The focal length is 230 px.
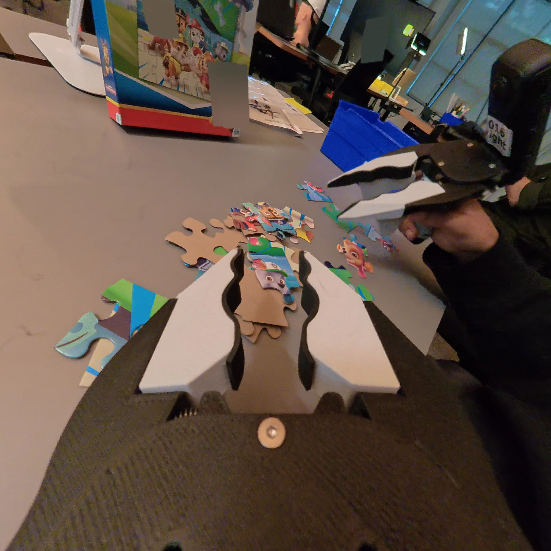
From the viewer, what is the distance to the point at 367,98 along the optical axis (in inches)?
138.68

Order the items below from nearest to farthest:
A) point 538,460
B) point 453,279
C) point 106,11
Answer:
point 538,460, point 106,11, point 453,279

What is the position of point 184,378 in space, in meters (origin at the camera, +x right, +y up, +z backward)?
(-0.025, -0.029, -0.065)

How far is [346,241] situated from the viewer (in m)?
0.347

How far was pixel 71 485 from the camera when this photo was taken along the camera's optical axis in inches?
1.80

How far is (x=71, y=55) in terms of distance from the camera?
0.341 metres

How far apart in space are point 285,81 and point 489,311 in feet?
10.081

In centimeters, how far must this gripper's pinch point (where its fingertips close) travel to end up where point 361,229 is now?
28.7

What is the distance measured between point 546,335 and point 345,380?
0.346 m

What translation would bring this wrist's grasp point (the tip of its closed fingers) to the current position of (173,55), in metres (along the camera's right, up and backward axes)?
(-0.120, 0.245, -0.120)

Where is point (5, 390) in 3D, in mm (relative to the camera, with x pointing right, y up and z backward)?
(-137, -58, -117)

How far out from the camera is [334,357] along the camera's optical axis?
7.1 cm

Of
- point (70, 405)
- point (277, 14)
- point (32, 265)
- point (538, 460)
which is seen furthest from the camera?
point (277, 14)

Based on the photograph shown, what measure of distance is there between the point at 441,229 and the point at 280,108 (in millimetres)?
590

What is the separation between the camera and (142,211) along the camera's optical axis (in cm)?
22.3

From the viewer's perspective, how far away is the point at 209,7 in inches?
10.56

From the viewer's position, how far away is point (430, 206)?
22.5 cm

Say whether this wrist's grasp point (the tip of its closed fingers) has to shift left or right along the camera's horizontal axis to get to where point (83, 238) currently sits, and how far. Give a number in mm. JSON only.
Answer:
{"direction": "left", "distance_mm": 152}

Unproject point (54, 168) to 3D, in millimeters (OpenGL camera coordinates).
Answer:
(-202, 98, -212)

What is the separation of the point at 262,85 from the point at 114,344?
83.4cm

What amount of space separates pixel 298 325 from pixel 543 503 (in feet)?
0.682

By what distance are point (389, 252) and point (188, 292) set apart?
1.200 feet

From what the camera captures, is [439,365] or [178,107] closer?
[439,365]

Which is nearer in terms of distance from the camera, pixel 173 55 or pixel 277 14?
pixel 173 55

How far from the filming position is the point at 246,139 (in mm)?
422

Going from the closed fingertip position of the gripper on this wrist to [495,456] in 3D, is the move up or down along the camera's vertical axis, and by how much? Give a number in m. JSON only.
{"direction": "down", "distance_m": 0.171}

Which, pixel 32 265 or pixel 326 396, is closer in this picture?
pixel 326 396
